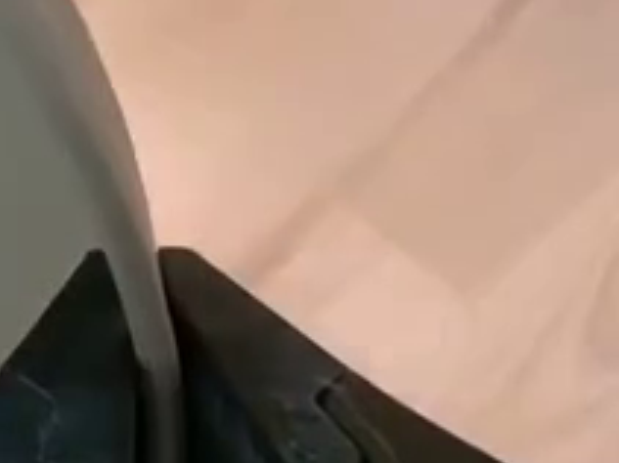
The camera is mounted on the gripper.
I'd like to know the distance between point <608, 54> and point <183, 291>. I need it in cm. 19.4 centimetres.
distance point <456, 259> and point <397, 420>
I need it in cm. 21.2 centimetres.
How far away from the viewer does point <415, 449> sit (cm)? 6.7 centimetres.
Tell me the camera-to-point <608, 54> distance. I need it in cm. 25.8 centimetres.
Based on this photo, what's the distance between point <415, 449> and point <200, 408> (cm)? 2.3 centimetres.
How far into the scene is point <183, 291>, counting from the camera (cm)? 9.2 centimetres.
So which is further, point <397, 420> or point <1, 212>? Point <1, 212>.
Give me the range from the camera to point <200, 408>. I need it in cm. 8.3 centimetres.
